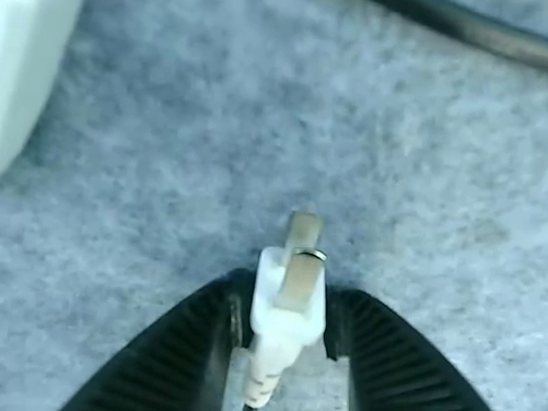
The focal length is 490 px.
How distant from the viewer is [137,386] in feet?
0.293

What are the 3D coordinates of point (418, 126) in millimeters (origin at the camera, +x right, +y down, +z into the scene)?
(28, -15, 95)

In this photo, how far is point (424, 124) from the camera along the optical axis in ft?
0.310

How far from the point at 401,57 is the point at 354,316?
0.054 meters

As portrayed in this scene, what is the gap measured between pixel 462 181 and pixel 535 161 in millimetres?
14

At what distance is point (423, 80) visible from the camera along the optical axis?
89 mm

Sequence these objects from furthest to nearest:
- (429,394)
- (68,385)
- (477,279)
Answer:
(68,385) → (477,279) → (429,394)

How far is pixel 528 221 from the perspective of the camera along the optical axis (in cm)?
10.6

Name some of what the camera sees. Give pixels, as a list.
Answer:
- white two-prong plug (286, 281)

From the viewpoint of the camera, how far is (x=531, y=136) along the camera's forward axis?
0.094 meters

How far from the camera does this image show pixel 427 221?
0.356 feet

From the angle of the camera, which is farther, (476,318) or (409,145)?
(476,318)

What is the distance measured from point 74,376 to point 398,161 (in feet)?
0.381

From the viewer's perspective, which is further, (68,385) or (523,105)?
(68,385)

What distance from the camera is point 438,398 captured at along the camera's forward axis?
86 mm

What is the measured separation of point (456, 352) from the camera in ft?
0.439

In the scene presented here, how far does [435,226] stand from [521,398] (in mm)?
73

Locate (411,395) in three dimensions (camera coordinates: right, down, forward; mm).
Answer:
(24, 33, 87)
